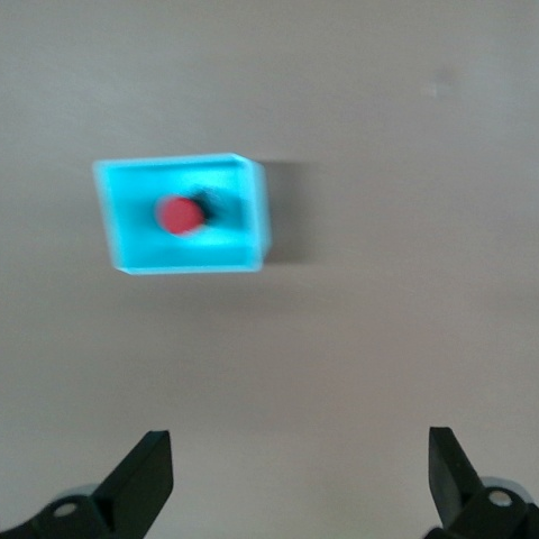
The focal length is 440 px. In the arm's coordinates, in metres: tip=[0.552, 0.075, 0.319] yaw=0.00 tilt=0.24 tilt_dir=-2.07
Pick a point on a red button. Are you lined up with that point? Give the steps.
Red button: at (181, 216)
Where the gripper would land: (355, 242)
Offset right in the picture ≈ -0.156 m
Offset up in the picture ≈ 0.043 m
Picture right, in the arm's axes = (cos(yaw), sin(yaw)) = (cos(0.00), sin(0.00)) = (1.000, 0.000)
Picture up, in the arm's axes = (-sin(yaw), cos(yaw)) = (0.000, 1.000)
Move = offset right × picture right + offset up × picture up = -0.156 × (1.000, 0.000) + 0.043 × (0.000, 1.000) = (-0.156, 0.043) m
Goal = tip + move = (0.552, 0.075) + (-0.156, 0.043) = (0.396, 0.118) m
Length of the move = √((-0.156)² + 0.043²) = 0.162 m
Lined up (within 0.02 m)? 0.162 ≥ 0.02, so no
